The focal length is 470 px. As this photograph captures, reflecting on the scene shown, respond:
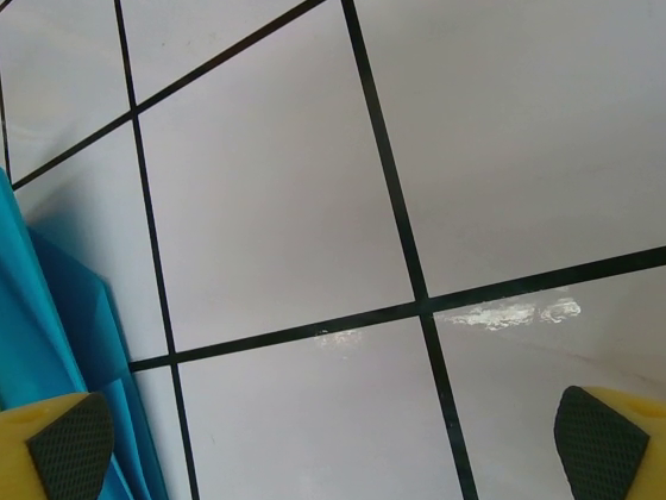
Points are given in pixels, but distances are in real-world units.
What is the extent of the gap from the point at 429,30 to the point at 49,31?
0.637 feet

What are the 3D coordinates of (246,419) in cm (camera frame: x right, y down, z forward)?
(-2.9, 5.7, 15.7)

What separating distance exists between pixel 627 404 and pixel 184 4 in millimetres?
187

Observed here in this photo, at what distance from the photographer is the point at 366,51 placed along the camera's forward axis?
138 millimetres

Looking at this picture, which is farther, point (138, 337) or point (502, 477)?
point (138, 337)

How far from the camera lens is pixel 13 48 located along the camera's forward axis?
237 mm

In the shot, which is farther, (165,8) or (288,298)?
(165,8)

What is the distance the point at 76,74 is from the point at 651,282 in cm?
23.1

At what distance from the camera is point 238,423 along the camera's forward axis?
15.9 centimetres

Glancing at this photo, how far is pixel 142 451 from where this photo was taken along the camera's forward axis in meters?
0.18

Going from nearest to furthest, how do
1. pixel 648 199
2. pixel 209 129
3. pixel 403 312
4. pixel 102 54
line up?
pixel 648 199, pixel 403 312, pixel 209 129, pixel 102 54

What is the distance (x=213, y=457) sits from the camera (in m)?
0.16

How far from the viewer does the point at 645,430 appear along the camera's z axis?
71 mm

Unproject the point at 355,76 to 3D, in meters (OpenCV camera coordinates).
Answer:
(0.007, -0.052, 0.139)

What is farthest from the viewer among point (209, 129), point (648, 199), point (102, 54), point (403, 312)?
point (102, 54)

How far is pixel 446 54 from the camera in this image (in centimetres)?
12.6

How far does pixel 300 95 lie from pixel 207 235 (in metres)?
0.06

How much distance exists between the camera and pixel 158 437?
178 millimetres

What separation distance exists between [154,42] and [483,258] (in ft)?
0.50

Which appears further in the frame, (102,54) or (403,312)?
(102,54)

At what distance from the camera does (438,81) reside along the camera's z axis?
0.13 meters

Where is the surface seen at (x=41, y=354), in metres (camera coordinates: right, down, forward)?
(-0.123, 0.044, 0.194)

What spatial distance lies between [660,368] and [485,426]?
0.135 feet
